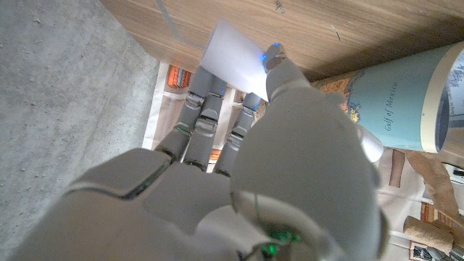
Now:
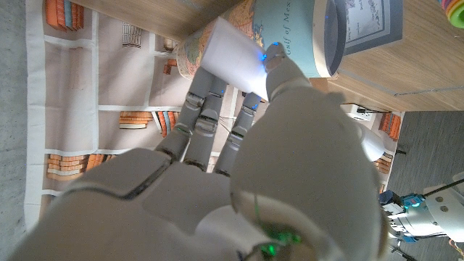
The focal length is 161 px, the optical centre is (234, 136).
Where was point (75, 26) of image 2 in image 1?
[182, 85]
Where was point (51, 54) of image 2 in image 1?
[164, 103]
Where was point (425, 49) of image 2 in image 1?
out of view
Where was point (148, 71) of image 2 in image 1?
[226, 117]
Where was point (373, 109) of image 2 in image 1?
out of view
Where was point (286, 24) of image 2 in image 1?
[388, 108]
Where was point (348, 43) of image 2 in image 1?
[453, 117]
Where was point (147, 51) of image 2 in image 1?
[228, 102]
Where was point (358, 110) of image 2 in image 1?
[455, 172]
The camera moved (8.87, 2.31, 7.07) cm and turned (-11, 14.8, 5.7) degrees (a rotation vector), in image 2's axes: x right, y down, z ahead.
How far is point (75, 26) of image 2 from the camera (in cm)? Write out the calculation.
Same point in image 1: (182, 85)
Lens distortion: small, but non-square pixels can throw off triangulation
Depth by eye ≈ 54.4 cm
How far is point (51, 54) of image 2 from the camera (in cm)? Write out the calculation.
Same point in image 1: (164, 103)
Lens distortion: small, but non-square pixels can throw off triangulation
Depth by eye ≈ 54.3 cm
